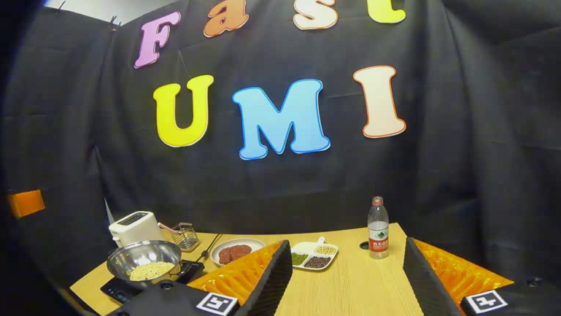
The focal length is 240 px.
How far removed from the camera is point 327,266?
2.068 ft

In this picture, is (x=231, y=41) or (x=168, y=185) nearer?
(x=231, y=41)

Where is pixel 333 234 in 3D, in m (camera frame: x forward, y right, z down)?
(0.833, 0.184, 0.333)

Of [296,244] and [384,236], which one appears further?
[296,244]

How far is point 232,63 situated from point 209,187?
0.577m

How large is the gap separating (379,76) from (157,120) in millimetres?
969

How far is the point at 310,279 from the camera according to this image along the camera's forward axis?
58.4 cm

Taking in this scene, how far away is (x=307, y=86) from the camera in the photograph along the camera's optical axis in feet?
2.740

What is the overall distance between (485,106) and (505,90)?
10.1cm

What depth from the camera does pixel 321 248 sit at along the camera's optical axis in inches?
28.38

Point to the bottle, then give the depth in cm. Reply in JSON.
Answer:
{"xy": [378, 228], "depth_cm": 58.6}

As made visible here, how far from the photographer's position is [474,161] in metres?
0.574

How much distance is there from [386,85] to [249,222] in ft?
2.727

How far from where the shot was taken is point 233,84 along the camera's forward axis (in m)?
0.886

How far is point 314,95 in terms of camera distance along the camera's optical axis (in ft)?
2.738

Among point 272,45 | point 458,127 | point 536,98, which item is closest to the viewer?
point 536,98

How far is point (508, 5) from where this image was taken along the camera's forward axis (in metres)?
0.271

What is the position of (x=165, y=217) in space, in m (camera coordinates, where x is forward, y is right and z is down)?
(1.023, -0.581, 0.325)
